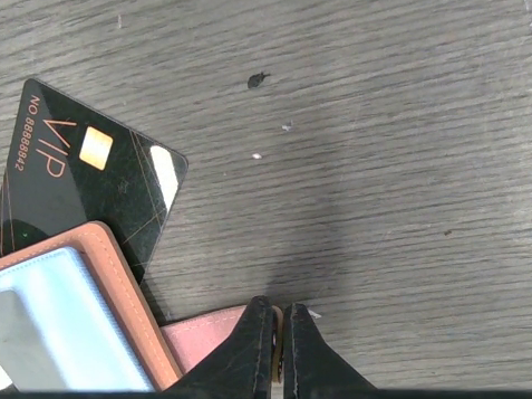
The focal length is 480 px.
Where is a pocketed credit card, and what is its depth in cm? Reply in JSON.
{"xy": [90, 173], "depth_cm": 14.9}
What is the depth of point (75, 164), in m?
0.149
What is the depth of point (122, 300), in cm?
15.8
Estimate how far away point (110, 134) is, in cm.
14.3
